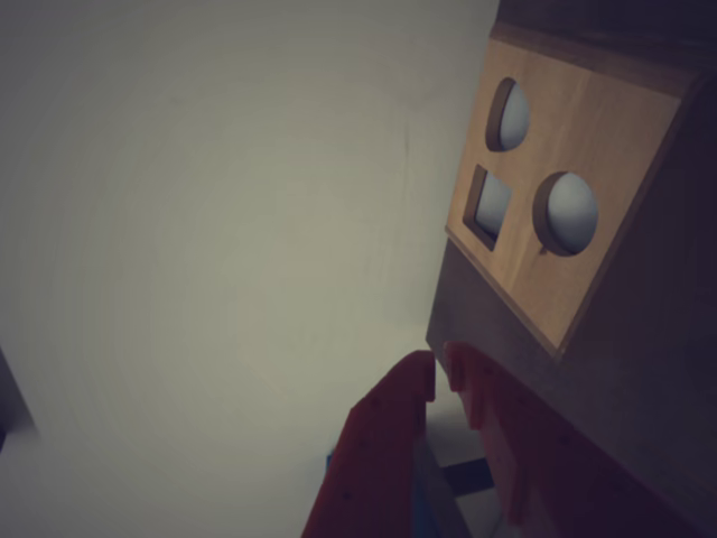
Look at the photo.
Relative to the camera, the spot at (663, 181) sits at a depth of 69 centimetres.
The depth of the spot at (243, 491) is 99 centimetres.
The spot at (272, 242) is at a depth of 86 centimetres.
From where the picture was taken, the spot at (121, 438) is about 92 centimetres away.
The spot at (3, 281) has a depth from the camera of 81 centimetres.
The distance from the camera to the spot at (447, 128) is 84 centimetres.
